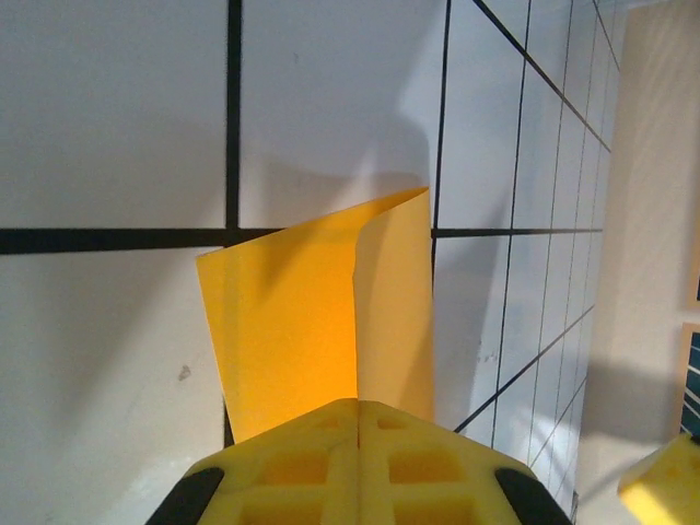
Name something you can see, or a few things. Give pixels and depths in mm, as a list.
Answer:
- paper (296,317): 114 mm

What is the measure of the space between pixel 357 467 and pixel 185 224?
2.19 inches

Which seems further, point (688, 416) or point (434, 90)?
point (688, 416)

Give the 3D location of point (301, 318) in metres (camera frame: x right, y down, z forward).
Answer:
(-0.012, 0.014, 0.116)

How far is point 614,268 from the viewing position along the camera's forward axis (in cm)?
59.8

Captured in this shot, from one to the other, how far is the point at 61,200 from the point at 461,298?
0.17m

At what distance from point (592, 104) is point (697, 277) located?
0.30 m

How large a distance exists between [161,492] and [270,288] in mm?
49

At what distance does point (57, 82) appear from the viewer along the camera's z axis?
0.218 ft

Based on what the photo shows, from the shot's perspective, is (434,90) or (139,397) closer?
(139,397)

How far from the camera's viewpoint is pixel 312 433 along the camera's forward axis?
2.96 inches

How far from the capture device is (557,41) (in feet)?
0.96

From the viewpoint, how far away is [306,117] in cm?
11.0

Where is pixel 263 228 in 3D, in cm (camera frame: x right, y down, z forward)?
(-2.0, -0.9, 10.3)

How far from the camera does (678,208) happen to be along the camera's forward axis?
0.55 m

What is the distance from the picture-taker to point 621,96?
57.9cm

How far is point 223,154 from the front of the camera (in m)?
0.09

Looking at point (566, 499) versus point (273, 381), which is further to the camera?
point (566, 499)
